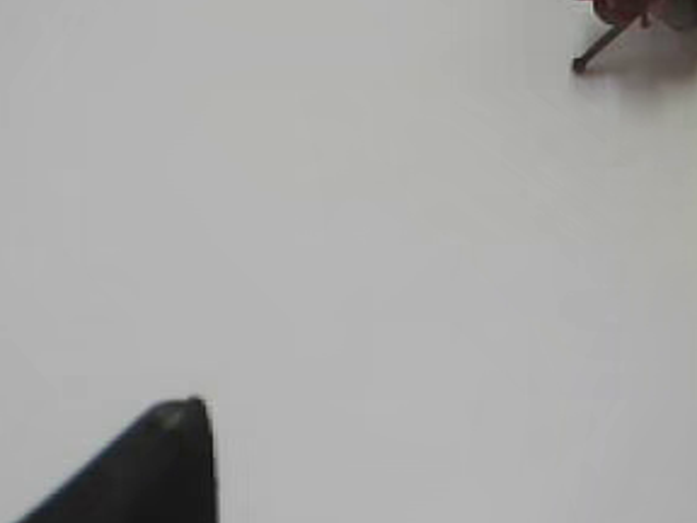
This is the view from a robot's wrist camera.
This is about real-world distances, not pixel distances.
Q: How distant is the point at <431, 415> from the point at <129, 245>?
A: 120 millimetres
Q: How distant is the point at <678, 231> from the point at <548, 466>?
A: 91 millimetres
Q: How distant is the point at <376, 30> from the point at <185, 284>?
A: 123 millimetres
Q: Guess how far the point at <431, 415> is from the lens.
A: 355 millimetres
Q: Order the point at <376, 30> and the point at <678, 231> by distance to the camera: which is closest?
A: The point at <678, 231>
